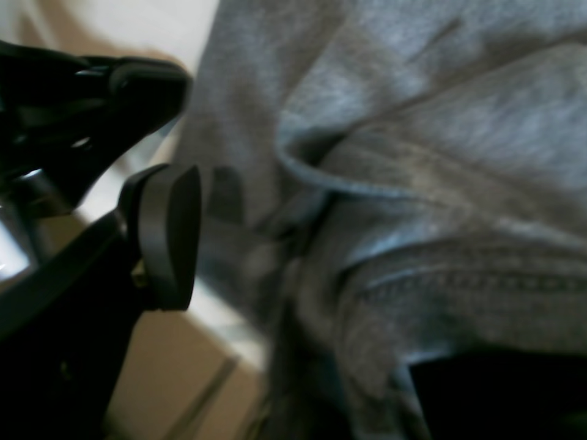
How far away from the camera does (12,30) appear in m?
0.245

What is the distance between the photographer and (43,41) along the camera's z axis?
23.5 centimetres

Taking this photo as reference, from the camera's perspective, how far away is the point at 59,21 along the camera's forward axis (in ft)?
0.738

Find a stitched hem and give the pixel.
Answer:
[477, 267]

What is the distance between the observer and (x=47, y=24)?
0.230m
